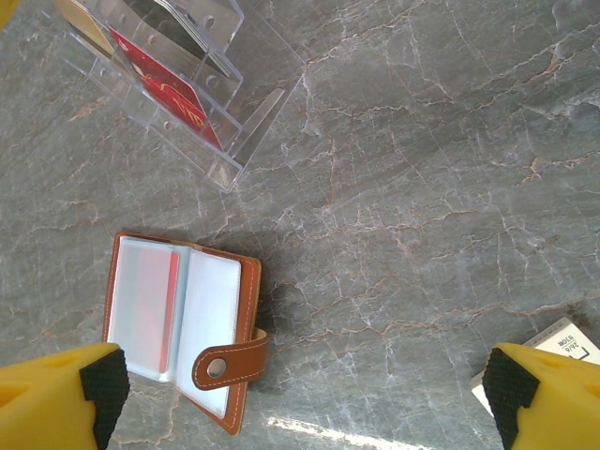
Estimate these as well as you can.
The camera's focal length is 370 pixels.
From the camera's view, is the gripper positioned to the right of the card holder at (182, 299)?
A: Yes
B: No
A
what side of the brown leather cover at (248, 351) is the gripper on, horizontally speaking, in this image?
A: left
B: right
B
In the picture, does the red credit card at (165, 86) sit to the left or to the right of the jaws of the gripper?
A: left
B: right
A
